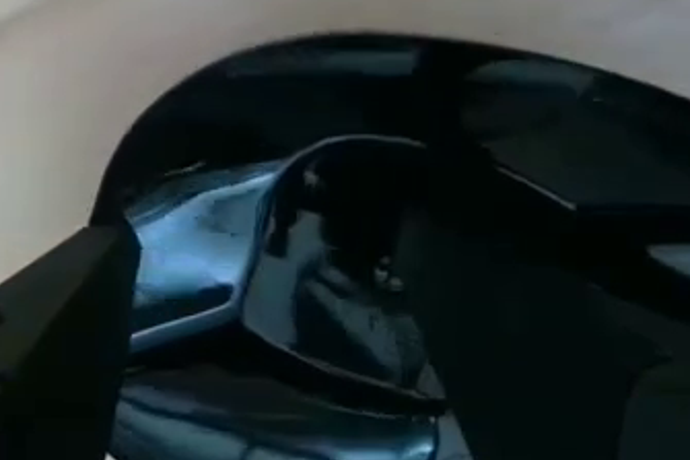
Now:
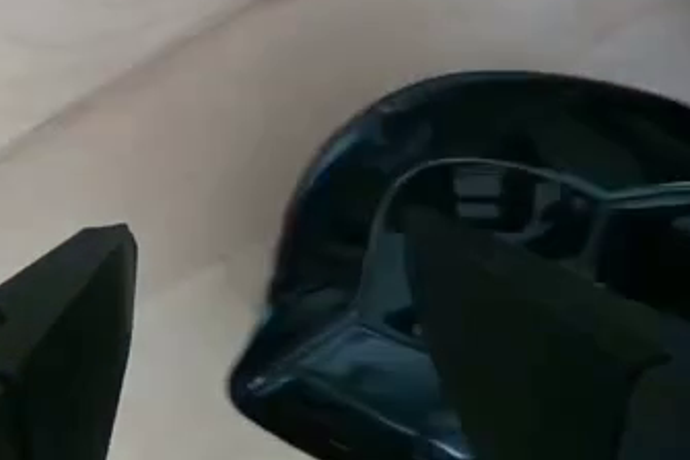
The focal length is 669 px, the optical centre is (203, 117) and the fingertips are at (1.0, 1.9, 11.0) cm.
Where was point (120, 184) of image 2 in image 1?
[23, 136]
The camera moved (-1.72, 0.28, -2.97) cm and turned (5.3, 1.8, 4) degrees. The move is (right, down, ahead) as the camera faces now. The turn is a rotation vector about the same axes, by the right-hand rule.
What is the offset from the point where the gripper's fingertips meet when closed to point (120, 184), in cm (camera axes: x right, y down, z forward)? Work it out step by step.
Match in image 1: (23, 136)
Lens distortion: small
Corrected for the turn = (23, 136) rotated by (-5.3, -1.8, -4) degrees = (3, 212)
Shift in x = 3 - 120 = -117 px
Pixels from centre = 3 - 203 = -200 px
Depth = (focal length * move right - pixels from centre * move ahead) / shift = (669 * (-1.72) - (-200) * (-2.97)) / (-117) = (-1150.68 - 594) / (-117) = -1744.68 / (-117) = 14.9 cm
Right of the camera = (x - centre x) * depth / focal length = (120 - 203) * 14.9 / 669 = -1.8 cm
Down from the camera = (y - centre y) * depth / focal length = (184 - 117) * 14.9 / 669 = 1.5 cm
From the fingertips = (right, down, depth) - fingertips = (-1.8, 1.5, 14.9) - (1.0, 1.9, 11.0) = (-2.8, -0.4, 3.9) cm
Between the fingers? no
